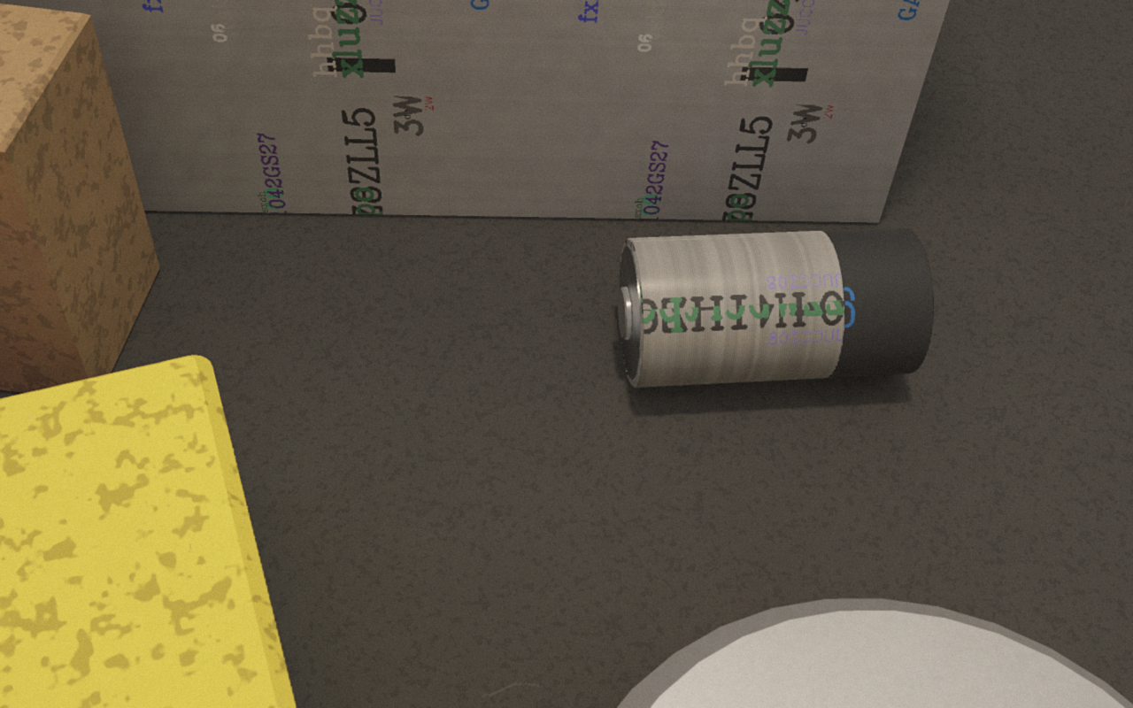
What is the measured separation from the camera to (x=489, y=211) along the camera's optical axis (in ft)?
0.839

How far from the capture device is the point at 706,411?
0.750ft

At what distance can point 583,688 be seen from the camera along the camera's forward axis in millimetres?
193

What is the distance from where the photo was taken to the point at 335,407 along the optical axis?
0.738 ft

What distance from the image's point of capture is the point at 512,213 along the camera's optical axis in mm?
256

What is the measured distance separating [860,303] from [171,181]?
0.131 m

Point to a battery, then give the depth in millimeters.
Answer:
[774, 306], 214 millimeters

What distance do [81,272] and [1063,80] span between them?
8.51 inches

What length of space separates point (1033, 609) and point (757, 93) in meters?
0.101

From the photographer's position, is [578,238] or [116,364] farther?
[578,238]

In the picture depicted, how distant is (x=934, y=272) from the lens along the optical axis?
25.4 cm

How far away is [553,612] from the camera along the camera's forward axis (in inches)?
7.92

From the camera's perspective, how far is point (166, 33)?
0.222 m

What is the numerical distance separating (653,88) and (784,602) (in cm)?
9.4

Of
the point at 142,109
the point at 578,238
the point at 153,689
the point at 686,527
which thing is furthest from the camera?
the point at 578,238

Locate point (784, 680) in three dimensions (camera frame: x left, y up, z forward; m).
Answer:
(-0.026, -0.040, 0.157)

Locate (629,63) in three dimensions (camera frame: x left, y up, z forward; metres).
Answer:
(-0.011, 0.052, 0.229)

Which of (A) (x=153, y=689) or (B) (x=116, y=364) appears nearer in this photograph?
(A) (x=153, y=689)
